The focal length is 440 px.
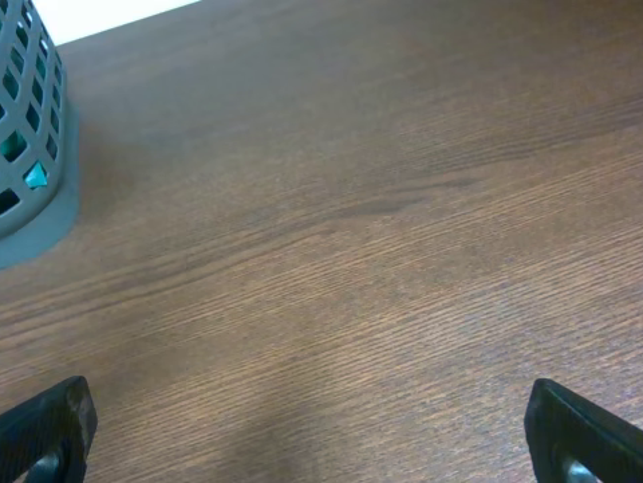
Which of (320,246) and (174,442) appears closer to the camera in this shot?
(174,442)

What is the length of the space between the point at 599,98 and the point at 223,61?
331mm

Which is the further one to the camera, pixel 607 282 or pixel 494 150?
pixel 494 150

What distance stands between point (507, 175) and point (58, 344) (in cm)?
29.6

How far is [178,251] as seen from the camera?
283 mm

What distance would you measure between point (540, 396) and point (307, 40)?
418 mm

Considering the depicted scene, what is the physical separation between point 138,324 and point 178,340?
0.098 ft

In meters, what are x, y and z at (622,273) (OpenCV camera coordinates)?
(0.158, 0.017, 0.230)

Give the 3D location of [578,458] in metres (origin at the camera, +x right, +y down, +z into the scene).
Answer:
(0.046, 0.039, 0.079)

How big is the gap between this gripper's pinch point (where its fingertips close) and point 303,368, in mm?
131

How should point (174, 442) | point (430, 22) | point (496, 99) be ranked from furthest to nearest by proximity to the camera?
1. point (430, 22)
2. point (496, 99)
3. point (174, 442)

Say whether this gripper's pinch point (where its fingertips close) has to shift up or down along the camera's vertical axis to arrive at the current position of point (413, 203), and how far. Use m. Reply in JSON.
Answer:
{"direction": "up", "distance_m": 0.059}

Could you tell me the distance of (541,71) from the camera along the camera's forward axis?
1.136 feet

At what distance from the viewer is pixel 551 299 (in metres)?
0.227

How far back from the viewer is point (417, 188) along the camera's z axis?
287 mm

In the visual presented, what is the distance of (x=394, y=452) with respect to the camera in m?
0.192

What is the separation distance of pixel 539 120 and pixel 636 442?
292 mm

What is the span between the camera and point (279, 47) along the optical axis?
1.415 feet

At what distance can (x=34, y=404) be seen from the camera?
76 mm

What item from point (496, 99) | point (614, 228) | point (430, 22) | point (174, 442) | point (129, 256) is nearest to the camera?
point (174, 442)

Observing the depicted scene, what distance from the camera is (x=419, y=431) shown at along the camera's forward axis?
0.196 m

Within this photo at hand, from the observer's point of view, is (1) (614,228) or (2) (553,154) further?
(2) (553,154)

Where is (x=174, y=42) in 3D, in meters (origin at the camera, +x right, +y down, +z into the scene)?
(-0.163, -0.221, 0.475)

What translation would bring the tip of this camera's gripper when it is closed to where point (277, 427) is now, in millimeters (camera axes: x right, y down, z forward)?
(-18, 54, 111)

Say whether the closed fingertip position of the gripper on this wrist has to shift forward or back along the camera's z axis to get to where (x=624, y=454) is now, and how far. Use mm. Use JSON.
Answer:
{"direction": "back", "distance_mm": 28}

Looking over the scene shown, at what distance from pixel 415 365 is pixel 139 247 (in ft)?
0.636

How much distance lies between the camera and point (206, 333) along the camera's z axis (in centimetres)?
24.2
